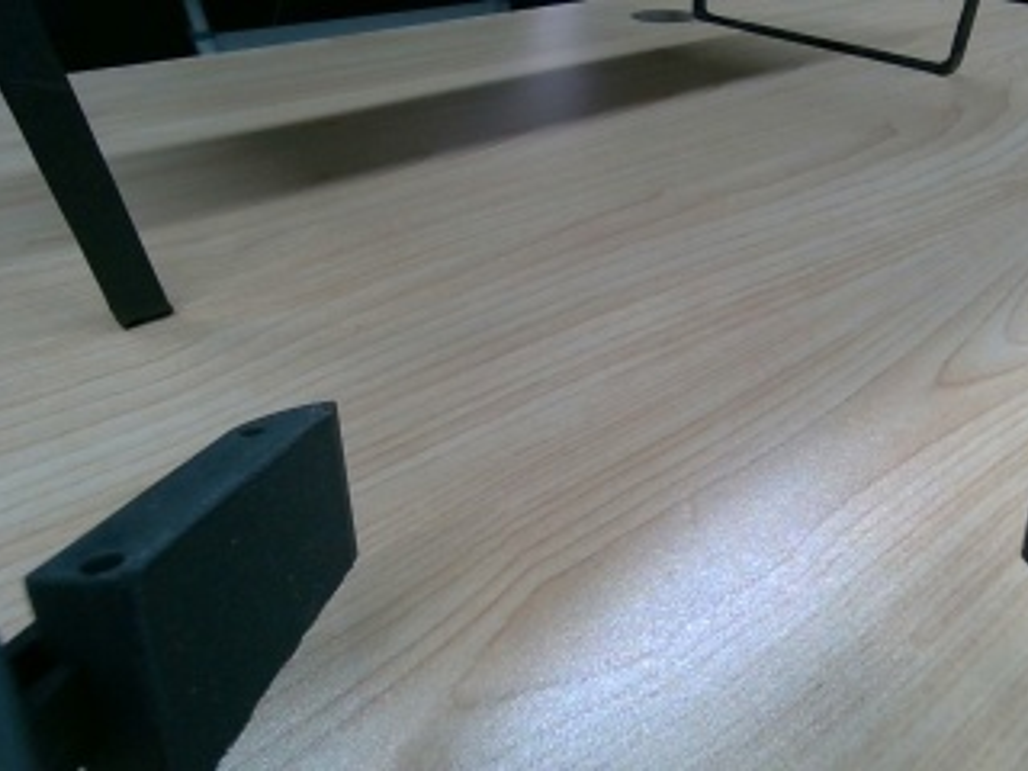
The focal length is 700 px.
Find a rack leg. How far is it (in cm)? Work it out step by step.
Location: (72, 171)
Edges: (39, 169), (94, 142)
Size in the image = √((94 − 39)² + (169 − 142)²) = 61 px
Physical size ≈ 1.9 cm
Depth = focal length × physical size / size in the image = 700 × 1.9 / 61 = 21.8 cm
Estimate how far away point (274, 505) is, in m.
0.08
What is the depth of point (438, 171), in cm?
37.6
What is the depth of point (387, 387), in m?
0.23
